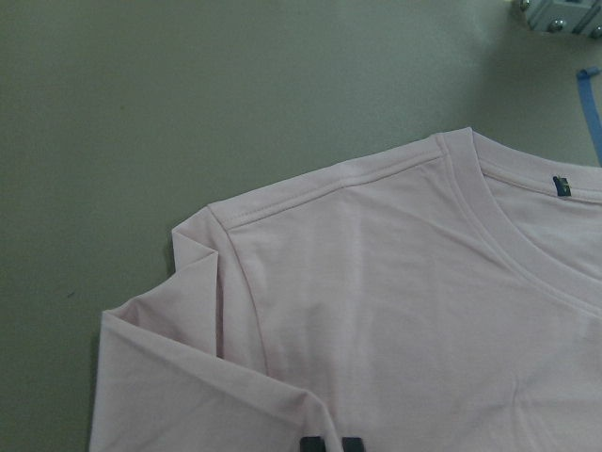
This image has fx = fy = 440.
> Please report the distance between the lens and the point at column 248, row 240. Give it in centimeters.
21 cm
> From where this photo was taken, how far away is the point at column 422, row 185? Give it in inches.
9 in
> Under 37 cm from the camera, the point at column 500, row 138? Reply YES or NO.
YES
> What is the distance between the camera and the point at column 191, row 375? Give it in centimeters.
18 cm
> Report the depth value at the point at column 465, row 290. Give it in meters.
0.21 m
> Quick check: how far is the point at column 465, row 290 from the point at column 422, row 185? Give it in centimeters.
6 cm
